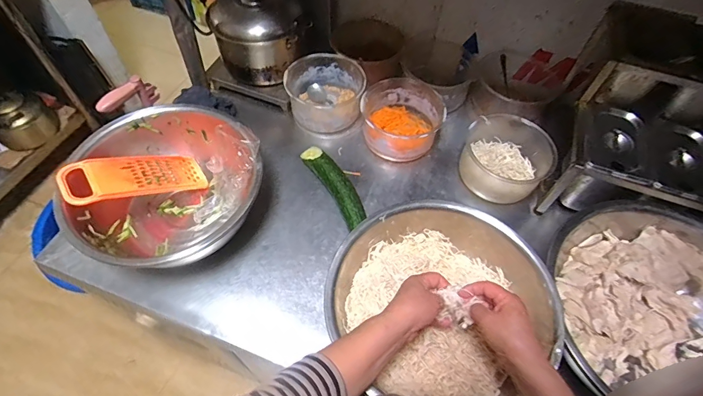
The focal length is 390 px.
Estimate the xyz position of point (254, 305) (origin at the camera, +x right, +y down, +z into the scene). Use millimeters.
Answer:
(-169, 187, 679)

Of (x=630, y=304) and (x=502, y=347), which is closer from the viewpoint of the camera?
(x=502, y=347)

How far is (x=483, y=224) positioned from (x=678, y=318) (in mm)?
347

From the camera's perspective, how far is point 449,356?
1.922 feet

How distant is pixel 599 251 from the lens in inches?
27.70

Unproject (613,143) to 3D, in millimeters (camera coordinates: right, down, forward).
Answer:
(482, -100, 719)

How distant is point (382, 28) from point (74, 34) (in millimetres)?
1288

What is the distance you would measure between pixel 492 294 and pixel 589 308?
246 mm

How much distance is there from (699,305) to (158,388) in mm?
1479

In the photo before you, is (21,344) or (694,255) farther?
(21,344)

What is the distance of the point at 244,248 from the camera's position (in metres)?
0.734

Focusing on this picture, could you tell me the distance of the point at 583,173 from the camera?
682mm

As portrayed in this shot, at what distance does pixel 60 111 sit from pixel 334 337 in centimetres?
180.3

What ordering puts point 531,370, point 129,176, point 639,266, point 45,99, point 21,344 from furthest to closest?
point 45,99 > point 21,344 > point 129,176 > point 639,266 > point 531,370

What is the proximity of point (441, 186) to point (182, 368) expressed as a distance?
1129 mm

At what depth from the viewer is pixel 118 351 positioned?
1.376 metres

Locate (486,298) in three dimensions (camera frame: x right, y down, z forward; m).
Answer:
(0.182, 0.135, 0.527)

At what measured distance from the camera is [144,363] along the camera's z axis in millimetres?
1358

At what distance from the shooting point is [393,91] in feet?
2.939

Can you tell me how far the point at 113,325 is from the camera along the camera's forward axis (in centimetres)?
141.6

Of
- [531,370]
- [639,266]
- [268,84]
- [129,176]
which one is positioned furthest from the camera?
[268,84]

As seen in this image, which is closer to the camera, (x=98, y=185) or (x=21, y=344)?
(x=98, y=185)

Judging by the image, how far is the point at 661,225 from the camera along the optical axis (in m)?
0.689
